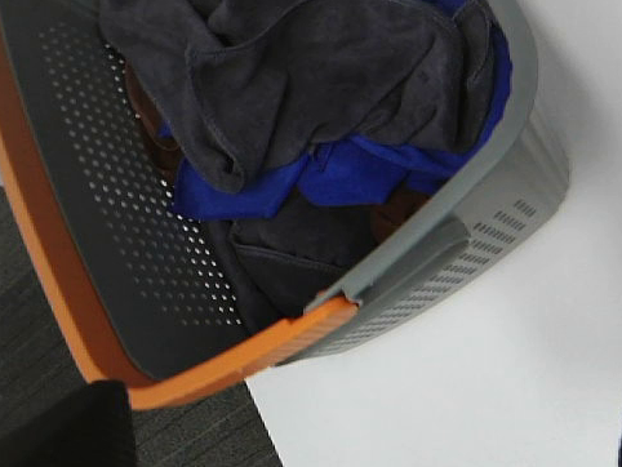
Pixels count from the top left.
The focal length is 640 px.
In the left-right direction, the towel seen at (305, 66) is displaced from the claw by 4.2cm to the left.
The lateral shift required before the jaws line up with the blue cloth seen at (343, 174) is 1.8cm to the left.
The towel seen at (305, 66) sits 40.9cm from the camera.
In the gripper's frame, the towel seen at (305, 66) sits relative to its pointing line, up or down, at 4.1cm up.
